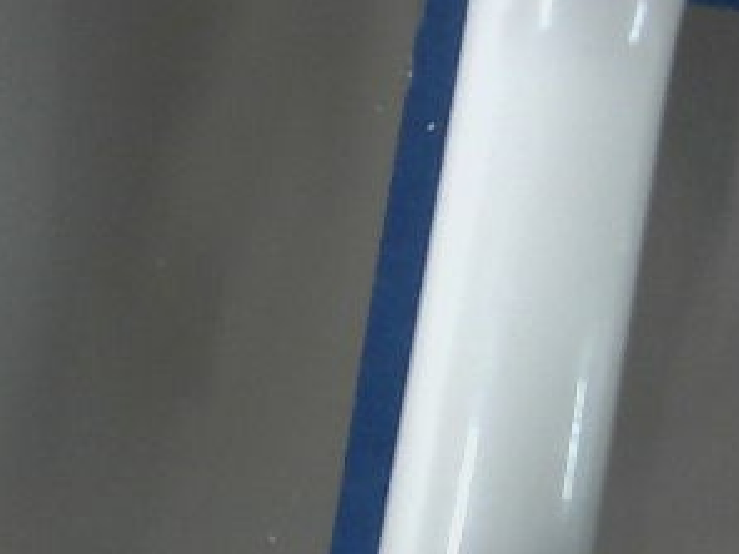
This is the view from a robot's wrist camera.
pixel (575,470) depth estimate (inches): 5.0
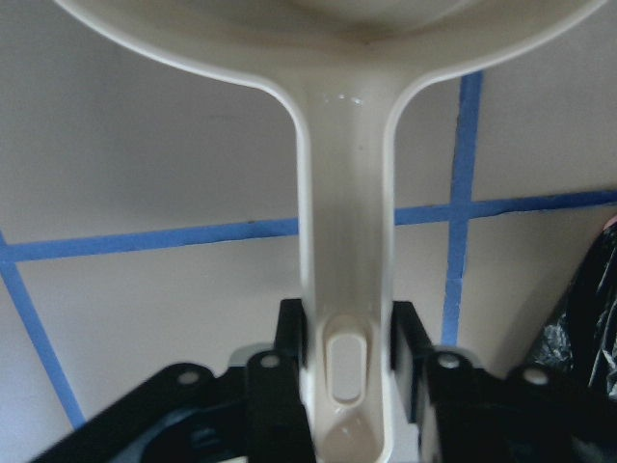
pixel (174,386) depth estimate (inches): 3.9
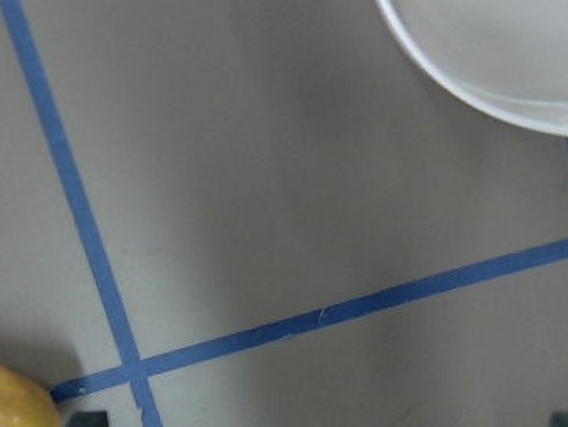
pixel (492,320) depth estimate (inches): 14.0
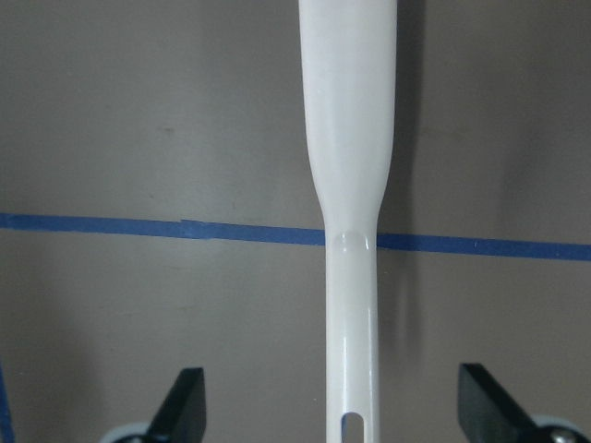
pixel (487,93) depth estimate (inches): 8.8
